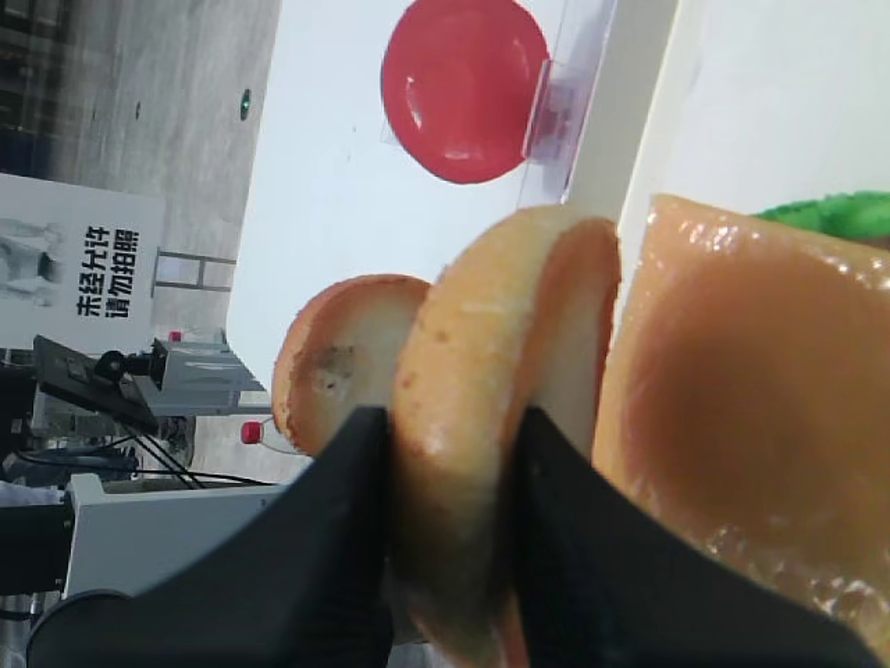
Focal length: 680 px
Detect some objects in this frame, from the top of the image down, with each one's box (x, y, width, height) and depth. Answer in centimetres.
1. red round object: [381, 0, 168, 184], 27.7 cm
2. white sign: [0, 175, 164, 178], 243.3 cm
3. green vegetable: [758, 192, 132, 47], 17.4 cm
4. toasted bread slice: [592, 195, 298, 467], 16.1 cm
5. red round object: [241, 422, 22, 23], 98.8 cm

